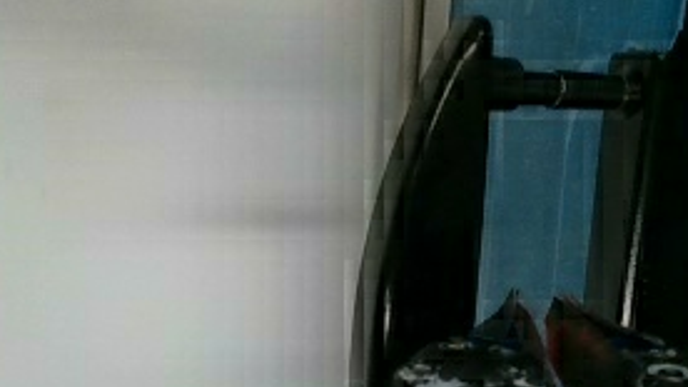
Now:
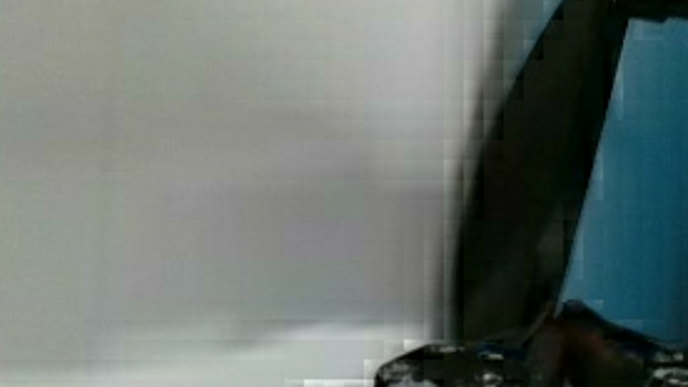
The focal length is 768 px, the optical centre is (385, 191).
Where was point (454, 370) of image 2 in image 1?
on the gripper
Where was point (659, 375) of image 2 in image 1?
on the gripper
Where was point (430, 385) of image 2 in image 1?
on the gripper
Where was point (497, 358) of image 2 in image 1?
on the gripper
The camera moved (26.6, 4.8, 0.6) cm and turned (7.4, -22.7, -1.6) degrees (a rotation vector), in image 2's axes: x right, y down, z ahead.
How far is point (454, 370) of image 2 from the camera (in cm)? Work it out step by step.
In image 1: it moves with the camera, so can't triangulate
Depth by eye ≈ 12.5 cm
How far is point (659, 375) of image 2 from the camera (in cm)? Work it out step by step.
In image 1: it moves with the camera, so can't triangulate
Depth by eye ≈ 12.7 cm
